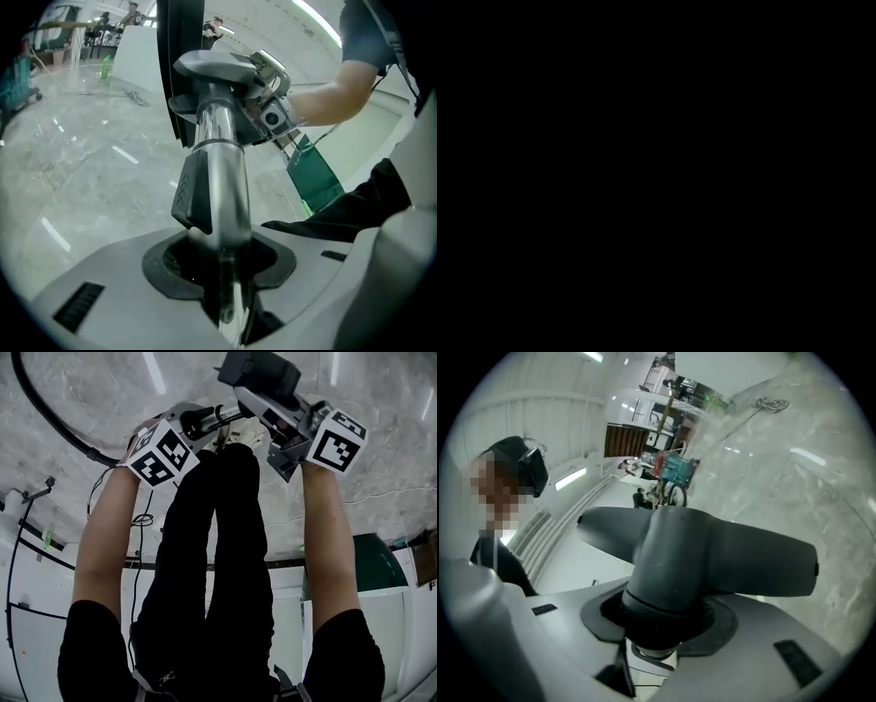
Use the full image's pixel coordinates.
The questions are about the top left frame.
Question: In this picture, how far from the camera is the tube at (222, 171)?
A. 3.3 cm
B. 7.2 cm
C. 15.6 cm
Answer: B. 7.2 cm

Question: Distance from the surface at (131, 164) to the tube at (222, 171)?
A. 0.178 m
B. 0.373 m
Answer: B. 0.373 m

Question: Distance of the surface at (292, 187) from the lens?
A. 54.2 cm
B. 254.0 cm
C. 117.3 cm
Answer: C. 117.3 cm

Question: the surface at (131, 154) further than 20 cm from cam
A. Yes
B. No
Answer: A. Yes

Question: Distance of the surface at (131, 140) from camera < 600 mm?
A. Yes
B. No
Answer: A. Yes

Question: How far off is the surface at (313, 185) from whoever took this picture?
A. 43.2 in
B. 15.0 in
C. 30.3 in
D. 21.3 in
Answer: A. 43.2 in

